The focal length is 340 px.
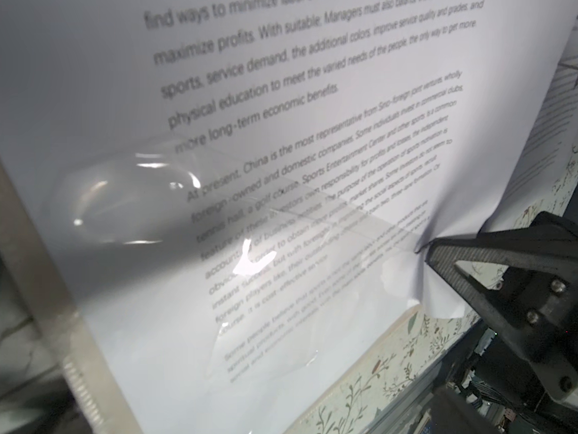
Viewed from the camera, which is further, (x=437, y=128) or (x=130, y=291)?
(x=437, y=128)

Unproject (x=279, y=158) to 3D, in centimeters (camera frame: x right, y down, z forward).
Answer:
(-0.3, -1.7, 10.4)

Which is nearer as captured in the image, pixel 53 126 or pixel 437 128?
pixel 53 126

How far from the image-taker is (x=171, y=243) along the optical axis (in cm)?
8.9

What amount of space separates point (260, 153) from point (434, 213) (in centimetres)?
14.0

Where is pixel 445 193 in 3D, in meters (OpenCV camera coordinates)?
(0.089, -0.012, 0.204)

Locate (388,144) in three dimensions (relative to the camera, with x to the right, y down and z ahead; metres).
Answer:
(0.040, -0.028, 0.142)

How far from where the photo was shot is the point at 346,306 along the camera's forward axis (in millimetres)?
173

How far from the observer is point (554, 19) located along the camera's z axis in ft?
0.69

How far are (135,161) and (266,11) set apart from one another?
46mm

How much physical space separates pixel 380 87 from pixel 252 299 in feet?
0.27

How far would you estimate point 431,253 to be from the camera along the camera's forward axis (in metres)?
0.21

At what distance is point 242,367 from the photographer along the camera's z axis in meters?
0.13

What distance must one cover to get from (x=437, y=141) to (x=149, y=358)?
15.1 centimetres

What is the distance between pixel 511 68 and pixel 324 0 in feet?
0.50

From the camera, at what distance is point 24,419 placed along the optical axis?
7.9 cm

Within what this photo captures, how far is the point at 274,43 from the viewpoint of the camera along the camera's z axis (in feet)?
0.29

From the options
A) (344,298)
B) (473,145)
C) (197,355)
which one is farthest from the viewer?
(473,145)

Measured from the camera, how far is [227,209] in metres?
0.10

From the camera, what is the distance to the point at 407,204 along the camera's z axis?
175mm

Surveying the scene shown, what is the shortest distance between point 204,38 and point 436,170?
0.14 meters

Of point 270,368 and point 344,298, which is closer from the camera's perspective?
point 270,368

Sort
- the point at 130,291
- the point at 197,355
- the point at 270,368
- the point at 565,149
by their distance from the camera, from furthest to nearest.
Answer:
the point at 565,149, the point at 270,368, the point at 197,355, the point at 130,291
